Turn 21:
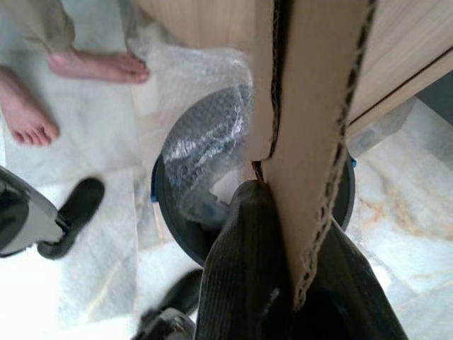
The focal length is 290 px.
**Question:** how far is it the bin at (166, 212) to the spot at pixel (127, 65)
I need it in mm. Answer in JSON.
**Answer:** {"value_mm": 463}

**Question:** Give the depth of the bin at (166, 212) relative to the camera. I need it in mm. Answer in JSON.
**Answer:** {"value_mm": 410}

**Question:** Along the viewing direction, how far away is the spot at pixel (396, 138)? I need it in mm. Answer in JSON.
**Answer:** {"value_mm": 726}

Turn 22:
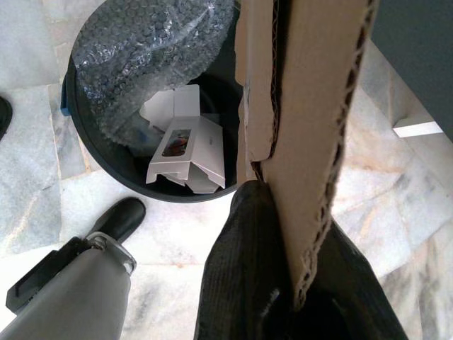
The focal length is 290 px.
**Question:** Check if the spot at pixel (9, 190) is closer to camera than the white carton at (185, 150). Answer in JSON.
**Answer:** {"value": false}

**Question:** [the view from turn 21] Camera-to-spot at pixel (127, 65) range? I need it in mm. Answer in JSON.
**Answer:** {"value_mm": 706}

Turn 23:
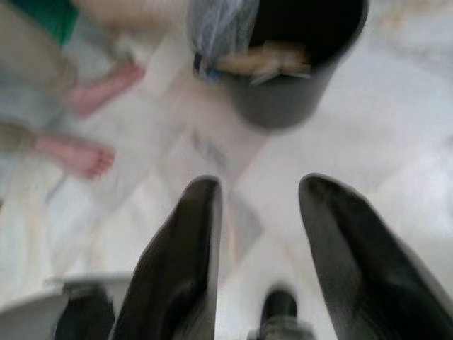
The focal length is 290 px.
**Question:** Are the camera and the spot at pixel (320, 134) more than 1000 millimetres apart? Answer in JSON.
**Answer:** {"value": false}

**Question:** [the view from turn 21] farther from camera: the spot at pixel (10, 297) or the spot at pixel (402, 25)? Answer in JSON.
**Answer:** {"value": "spot at pixel (10, 297)"}

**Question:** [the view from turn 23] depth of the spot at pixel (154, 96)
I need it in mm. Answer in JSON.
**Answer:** {"value_mm": 807}

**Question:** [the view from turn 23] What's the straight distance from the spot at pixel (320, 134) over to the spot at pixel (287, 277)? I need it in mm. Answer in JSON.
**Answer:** {"value_mm": 328}

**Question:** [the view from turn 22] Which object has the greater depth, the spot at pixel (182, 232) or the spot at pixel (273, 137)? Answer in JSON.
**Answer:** {"value": "spot at pixel (182, 232)"}

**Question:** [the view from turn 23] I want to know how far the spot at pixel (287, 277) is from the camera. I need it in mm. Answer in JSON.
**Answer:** {"value_mm": 609}

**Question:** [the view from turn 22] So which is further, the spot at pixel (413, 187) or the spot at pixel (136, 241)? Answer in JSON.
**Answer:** {"value": "spot at pixel (413, 187)"}

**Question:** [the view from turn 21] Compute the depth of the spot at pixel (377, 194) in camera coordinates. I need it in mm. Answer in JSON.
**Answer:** {"value_mm": 697}

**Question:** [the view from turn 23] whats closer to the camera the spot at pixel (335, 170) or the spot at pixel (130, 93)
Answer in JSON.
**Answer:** {"value": "spot at pixel (335, 170)"}

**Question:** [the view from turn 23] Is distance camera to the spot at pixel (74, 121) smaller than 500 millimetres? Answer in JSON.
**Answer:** {"value": false}

